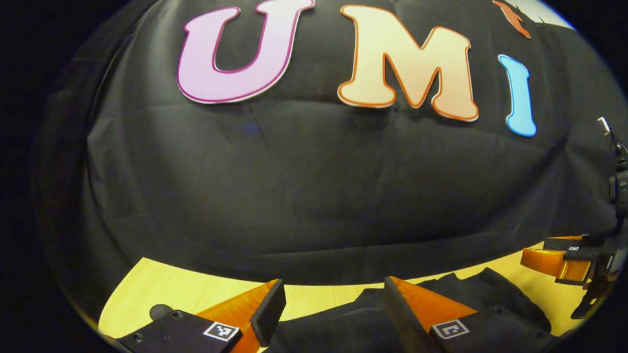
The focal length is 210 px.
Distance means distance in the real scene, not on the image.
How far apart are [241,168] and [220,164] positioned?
0.159 ft

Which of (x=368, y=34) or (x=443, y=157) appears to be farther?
(x=443, y=157)

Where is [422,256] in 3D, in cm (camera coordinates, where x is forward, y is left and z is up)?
(48.9, -30.8, -26.1)

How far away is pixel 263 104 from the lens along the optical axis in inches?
14.04

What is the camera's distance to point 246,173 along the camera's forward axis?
39.6 centimetres

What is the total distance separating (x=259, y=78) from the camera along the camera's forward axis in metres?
0.342

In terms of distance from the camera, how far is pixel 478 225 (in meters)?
0.465

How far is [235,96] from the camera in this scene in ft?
1.148

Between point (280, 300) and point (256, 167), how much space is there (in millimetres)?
311

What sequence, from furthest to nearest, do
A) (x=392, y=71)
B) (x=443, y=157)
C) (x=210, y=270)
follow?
(x=210, y=270) → (x=443, y=157) → (x=392, y=71)

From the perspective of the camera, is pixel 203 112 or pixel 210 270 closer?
pixel 203 112

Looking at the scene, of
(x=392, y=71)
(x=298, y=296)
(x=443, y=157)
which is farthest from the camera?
(x=443, y=157)

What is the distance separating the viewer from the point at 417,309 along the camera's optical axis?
7.6 cm

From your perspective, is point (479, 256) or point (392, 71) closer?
point (392, 71)

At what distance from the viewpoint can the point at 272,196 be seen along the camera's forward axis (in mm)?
412

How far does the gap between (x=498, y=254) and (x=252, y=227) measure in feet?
2.955

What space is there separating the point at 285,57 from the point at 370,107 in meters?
0.201

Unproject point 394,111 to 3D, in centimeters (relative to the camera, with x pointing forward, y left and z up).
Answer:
(36.6, -15.6, 14.8)

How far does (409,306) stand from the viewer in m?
0.081

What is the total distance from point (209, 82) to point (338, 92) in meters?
0.262

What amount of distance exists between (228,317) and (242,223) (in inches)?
14.74

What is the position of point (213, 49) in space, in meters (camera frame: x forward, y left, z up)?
(0.318, 0.224, 0.307)

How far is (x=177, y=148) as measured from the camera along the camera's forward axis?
0.373 metres
